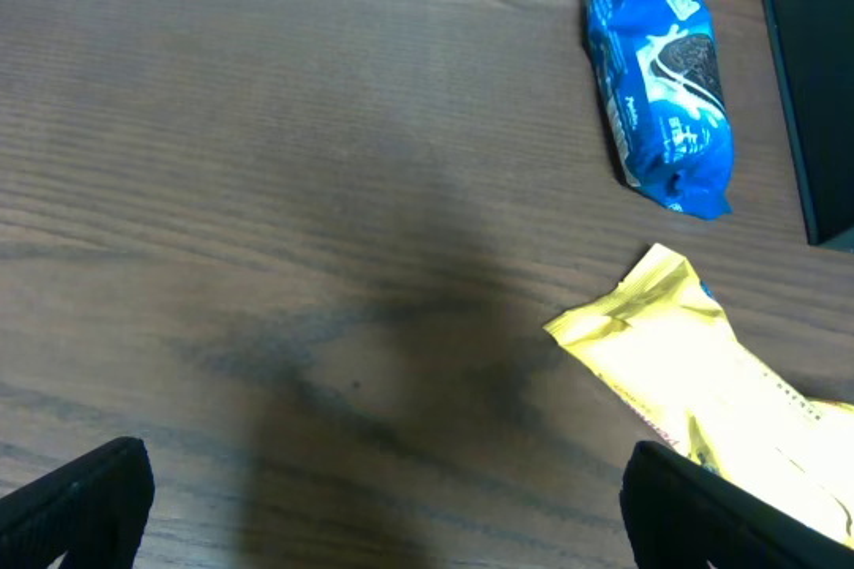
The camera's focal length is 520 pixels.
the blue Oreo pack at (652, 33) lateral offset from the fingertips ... 4.9 in right
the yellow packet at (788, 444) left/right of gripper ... Right
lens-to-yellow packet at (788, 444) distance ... 6.6 in
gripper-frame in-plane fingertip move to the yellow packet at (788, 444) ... 5.3 in right and 1.9 in down
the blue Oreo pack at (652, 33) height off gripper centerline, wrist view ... 2.9 in up
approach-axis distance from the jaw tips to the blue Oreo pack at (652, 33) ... 7.6 in
